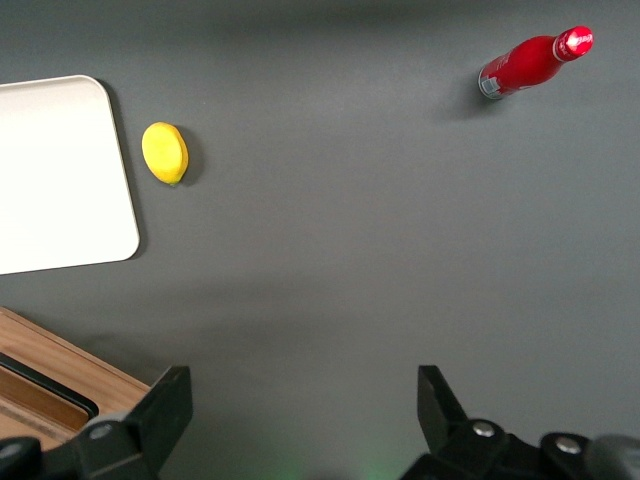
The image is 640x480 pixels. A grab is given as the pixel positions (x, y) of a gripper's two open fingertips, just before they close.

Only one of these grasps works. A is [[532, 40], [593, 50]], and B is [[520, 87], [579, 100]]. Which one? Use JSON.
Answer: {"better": "A", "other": "misses"}

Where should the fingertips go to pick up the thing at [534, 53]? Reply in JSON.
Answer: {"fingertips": [[559, 83], [560, 15]]}

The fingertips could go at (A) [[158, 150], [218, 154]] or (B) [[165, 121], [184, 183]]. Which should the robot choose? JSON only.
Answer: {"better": "B", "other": "finger_hits_object"}

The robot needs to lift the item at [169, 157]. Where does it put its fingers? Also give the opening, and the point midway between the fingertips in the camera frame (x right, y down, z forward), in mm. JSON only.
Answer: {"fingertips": [[140, 145], [200, 153]], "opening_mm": 87, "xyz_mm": [-224, -132, 556]}

